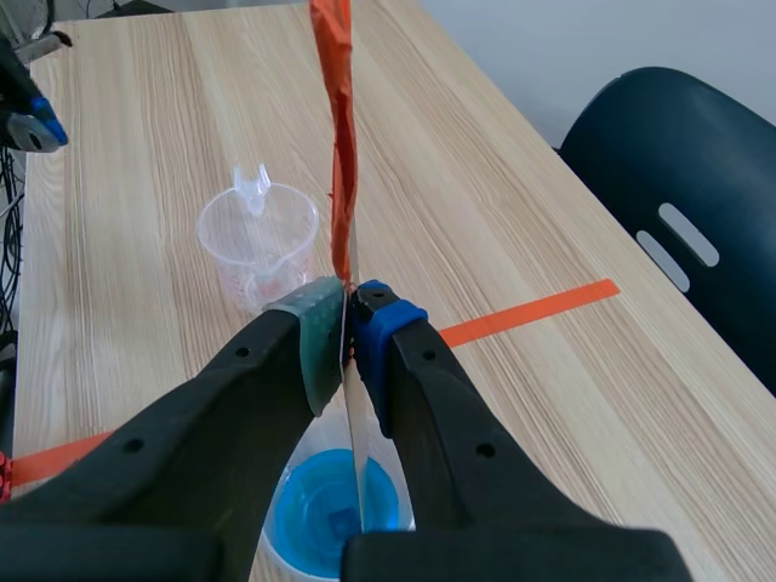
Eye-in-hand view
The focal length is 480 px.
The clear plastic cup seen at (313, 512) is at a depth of thirty-two centimetres.
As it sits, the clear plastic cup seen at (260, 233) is nine centimetres tall.
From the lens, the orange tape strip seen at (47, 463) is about thirty-four centimetres away.
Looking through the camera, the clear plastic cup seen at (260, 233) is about forty-four centimetres away.
